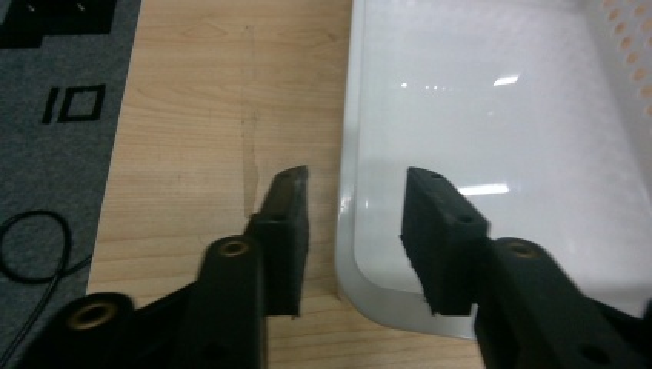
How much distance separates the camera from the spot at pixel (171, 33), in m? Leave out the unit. 0.242
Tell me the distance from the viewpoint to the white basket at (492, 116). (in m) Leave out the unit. 0.226
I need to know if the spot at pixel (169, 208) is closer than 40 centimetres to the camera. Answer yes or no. yes
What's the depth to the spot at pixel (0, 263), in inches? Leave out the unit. 28.2
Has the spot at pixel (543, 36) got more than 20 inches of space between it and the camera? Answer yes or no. no
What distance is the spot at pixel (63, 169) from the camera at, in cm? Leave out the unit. 81.1
